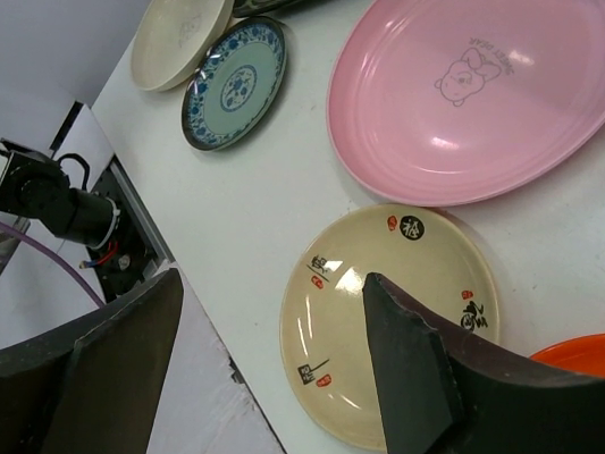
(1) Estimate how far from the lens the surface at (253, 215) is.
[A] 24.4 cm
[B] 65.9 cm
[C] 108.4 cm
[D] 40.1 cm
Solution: D
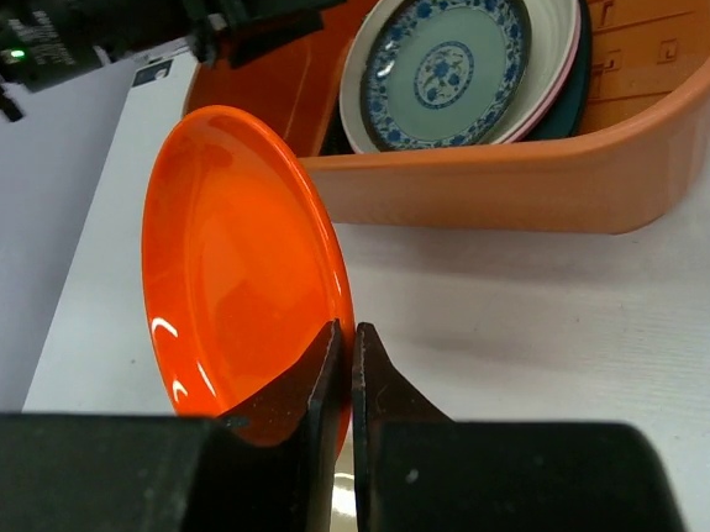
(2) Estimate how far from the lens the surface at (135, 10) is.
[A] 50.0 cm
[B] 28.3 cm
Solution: B
